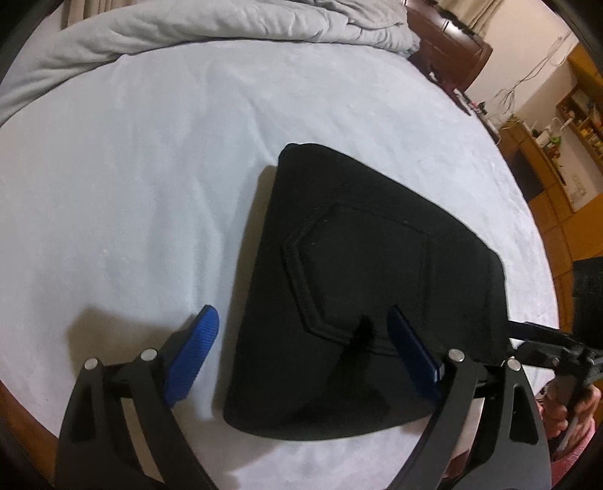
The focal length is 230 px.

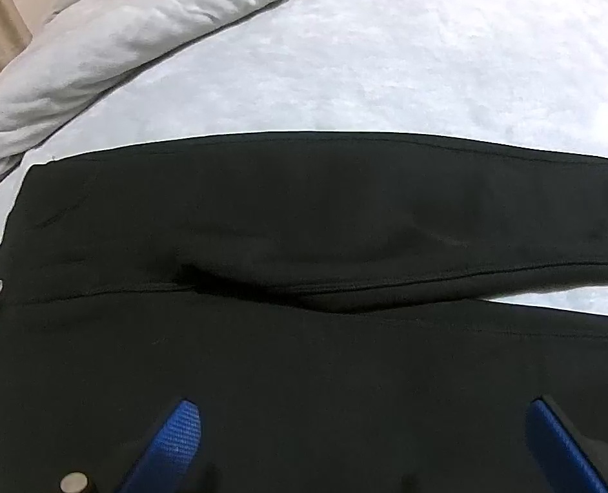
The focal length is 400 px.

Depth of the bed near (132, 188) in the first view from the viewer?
Approximately 14.7 centimeters

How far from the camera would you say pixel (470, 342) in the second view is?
Approximately 21.3 centimeters

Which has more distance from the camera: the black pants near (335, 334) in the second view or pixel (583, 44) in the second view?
Pixel (583, 44) in the second view

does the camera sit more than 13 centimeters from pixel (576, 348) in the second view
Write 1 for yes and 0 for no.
1

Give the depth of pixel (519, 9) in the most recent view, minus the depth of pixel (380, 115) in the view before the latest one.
16.4 centimeters

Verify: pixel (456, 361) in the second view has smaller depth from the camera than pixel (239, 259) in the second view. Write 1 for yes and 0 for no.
1

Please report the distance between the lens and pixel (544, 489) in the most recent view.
Approximately 15.3 centimeters

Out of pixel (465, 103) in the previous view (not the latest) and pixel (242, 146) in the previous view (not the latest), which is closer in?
Pixel (242, 146) in the previous view (not the latest)

